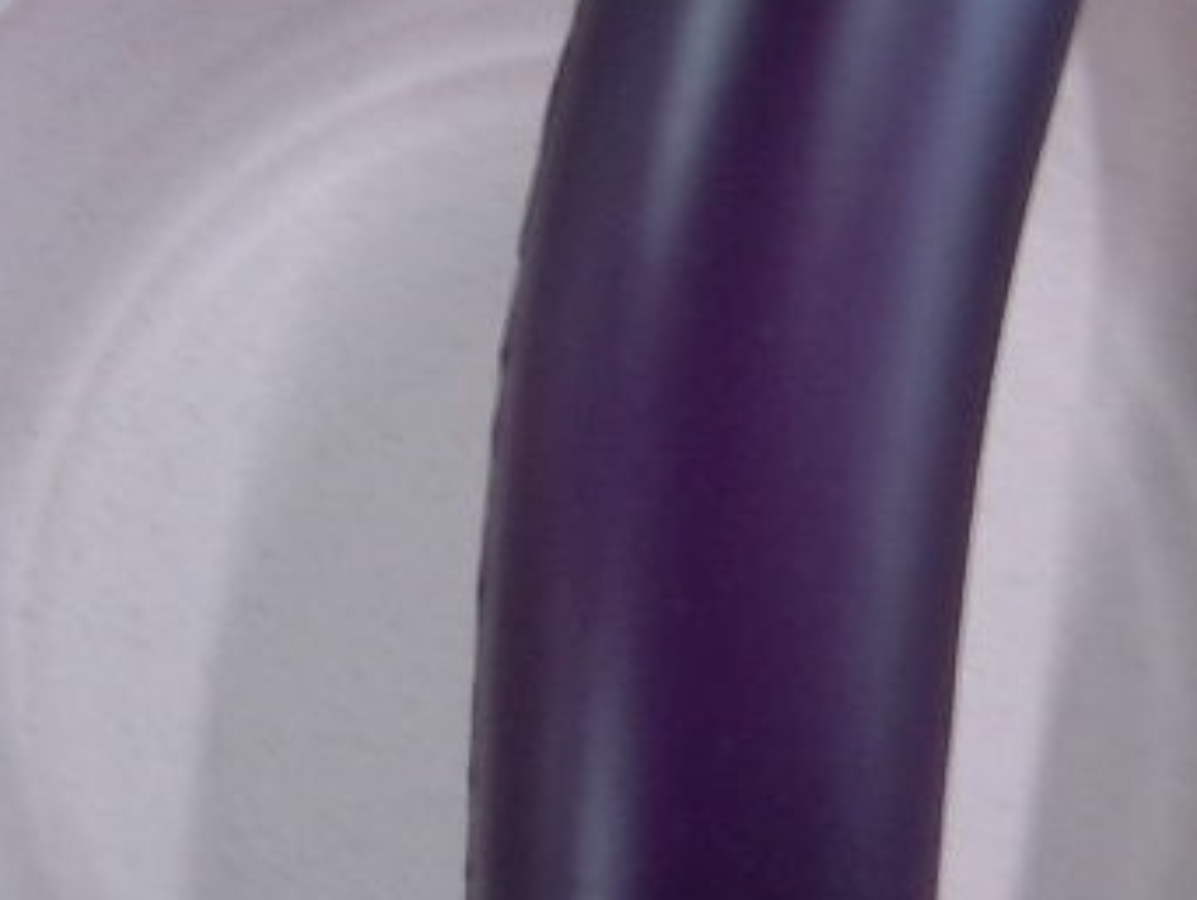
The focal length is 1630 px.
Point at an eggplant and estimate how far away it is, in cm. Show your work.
Position in the image: (799, 103)
Opposite edges: (508, 323), (984, 401)
Size in pixels = √((984 - 508)² + (401 - 323)²) = 482 px
Actual size ≈ 3.6 cm
Depth = focal length × actual size / size in pixels = 1630 × 3.6 / 482 = 12.2 cm
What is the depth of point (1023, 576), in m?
0.217
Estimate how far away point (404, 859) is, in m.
0.234
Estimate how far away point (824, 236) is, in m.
0.111
